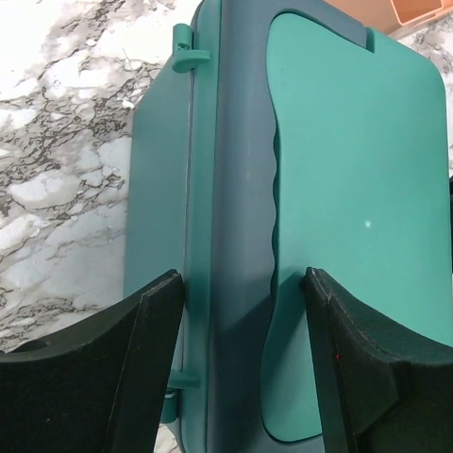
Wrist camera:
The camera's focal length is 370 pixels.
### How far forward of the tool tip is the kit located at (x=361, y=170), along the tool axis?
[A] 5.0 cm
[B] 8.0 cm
[A]

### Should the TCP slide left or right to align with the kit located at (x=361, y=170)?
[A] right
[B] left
[A]

